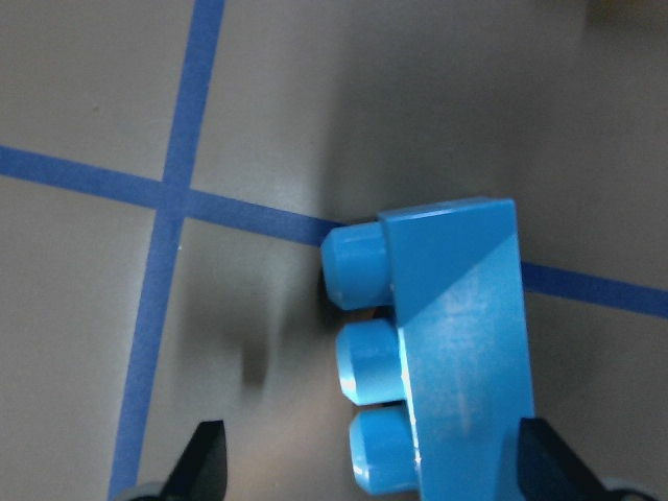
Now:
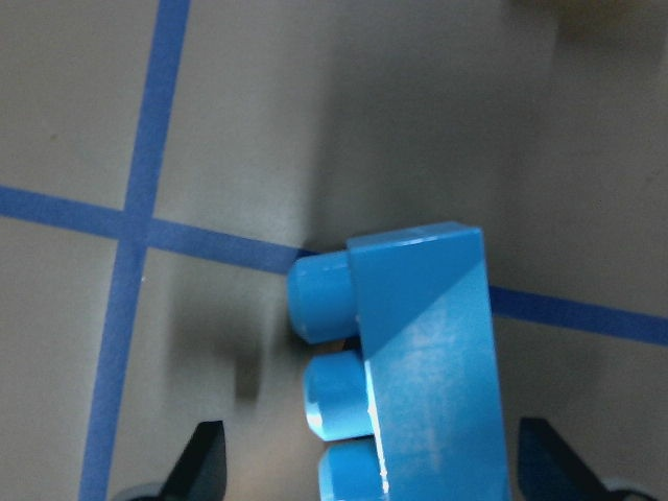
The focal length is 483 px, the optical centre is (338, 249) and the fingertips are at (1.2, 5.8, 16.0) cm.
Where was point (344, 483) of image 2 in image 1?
[376, 447]
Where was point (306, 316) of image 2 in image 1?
[342, 283]
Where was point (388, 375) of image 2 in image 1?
[421, 340]
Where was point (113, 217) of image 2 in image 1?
[152, 187]
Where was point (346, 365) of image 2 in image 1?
[378, 332]
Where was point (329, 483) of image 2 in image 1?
[361, 446]
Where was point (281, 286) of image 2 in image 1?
[312, 257]
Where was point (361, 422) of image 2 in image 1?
[393, 387]
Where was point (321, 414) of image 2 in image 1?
[355, 379]
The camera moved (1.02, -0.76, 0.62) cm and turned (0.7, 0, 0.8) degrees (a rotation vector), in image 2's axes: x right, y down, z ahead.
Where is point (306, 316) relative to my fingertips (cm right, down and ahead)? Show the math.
In image 1: (342, 283)
Lens distortion: small
Without the rotation = (342, 283) rotated by (-0.7, 0, -0.8) degrees = (343, 289)
Shift in x = 343 - 306 = 37 px
Pixels from centre = 343 - 338 = 5 px
Depth = (focal length * move right - pixels from centre * move ahead) / shift = (483 * 1.02 - 5 * 0.62) / 37 = (492.66 - 3.1) / 37 = 489.56 / 37 = 13.2 cm
Right of the camera = (x - centre x) * depth / focal length = (306 - 338) * 13.2 / 483 = -0.9 cm
Down from the camera = (y - centre y) * depth / focal length = (316 - 249) * 13.2 / 483 = 1.8 cm
Offset = (right, down, depth) - fingertips = (-0.9, 1.8, 13.2) - (1.2, 5.8, 16.0) = (-2.1, -4.0, -2.8) cm
Would closing now pinch that exact spot? no
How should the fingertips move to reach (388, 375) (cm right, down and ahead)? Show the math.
In image 1: (421, 340)
Lens distortion: small
Without the rotation = (421, 340) rotated by (-0.7, 0, -0.8) degrees = (423, 345)
Shift in x = 423 - 388 = 35 px
Pixels from centre = 423 - 338 = 85 px
Depth = (focal length * move right - pixels from centre * move ahead) / shift = (483 * 1.02 - 85 * 0.62) / 35 = (492.66 - 52.7) / 35 = 439.96 / 35 = 12.6 cm
Right of the camera = (x - centre x) * depth / focal length = (388 - 338) * 12.6 / 483 = 1.3 cm
Down from the camera = (y - centre y) * depth / focal length = (375 - 249) * 12.6 / 483 = 3.3 cm
Offset = (right, down, depth) - fingertips = (1.3, 3.3, 12.6) - (1.2, 5.8, 16.0) = (0.1, -2.5, -3.4) cm
Would closing now pinch that exact spot? no
